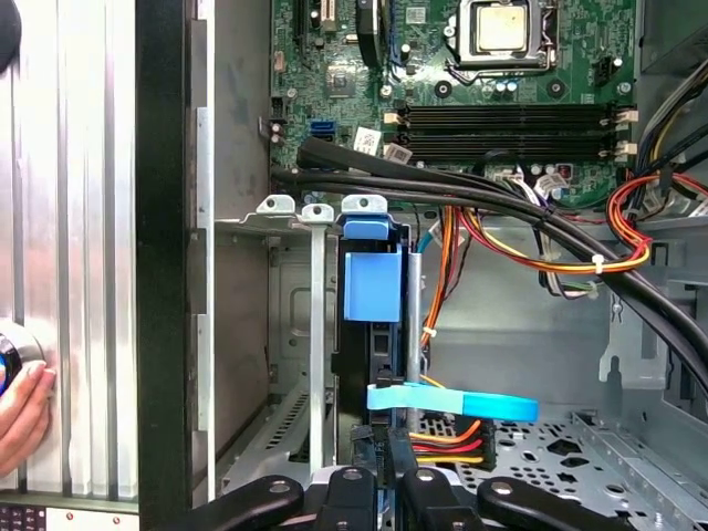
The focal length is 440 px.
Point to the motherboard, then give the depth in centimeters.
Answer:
[498, 66], 29.4 centimeters

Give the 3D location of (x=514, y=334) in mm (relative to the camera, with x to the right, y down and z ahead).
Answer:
(117, 46, 318)

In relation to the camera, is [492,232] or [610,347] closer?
[610,347]

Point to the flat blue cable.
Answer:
[454,403]

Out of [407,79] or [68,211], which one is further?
[68,211]

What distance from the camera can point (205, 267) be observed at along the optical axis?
164 mm

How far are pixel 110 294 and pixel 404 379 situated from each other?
0.892 feet

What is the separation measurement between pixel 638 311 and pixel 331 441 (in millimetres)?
161

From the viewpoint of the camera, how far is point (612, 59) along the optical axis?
0.282 meters

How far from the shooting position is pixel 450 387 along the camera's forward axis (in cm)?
32.3

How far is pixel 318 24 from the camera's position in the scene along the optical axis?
30.3cm

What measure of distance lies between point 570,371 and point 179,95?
30.3cm

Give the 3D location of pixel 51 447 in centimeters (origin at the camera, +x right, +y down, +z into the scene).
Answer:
(-24.8, 14.4, 35.3)

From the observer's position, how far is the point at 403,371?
0.180 metres

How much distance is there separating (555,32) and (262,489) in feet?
1.063

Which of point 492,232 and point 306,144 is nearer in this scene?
point 306,144

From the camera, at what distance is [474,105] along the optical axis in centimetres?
29.4

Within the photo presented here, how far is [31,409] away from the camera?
33.4cm

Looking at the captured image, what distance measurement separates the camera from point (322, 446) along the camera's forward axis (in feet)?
0.578

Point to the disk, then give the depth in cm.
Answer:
(372, 285), 16.7 cm
